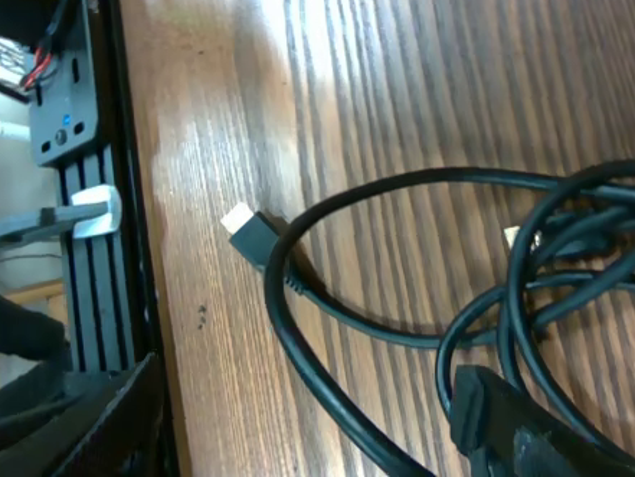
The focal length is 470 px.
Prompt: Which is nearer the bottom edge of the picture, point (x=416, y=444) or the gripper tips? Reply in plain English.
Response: Point (x=416, y=444) is closer to the bottom edge than the gripper tips.

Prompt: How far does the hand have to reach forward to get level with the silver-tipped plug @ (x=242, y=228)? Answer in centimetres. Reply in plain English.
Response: Along the tool axis, the silver-tipped plug @ (x=242, y=228) sits beyond the tool tip by 12.6 cm.

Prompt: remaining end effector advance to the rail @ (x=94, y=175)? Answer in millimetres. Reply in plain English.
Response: Measured along the approach axis, the fingertips are short of the rail @ (x=94, y=175) by 181 mm.

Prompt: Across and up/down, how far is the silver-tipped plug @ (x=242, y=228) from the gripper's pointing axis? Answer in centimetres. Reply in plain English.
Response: The sideways and vertical offset from the gripper's axis to the silver-tipped plug @ (x=242, y=228) is 3.4 cm left and 2.5 cm down.

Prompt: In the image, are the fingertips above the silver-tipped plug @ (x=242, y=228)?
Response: No.

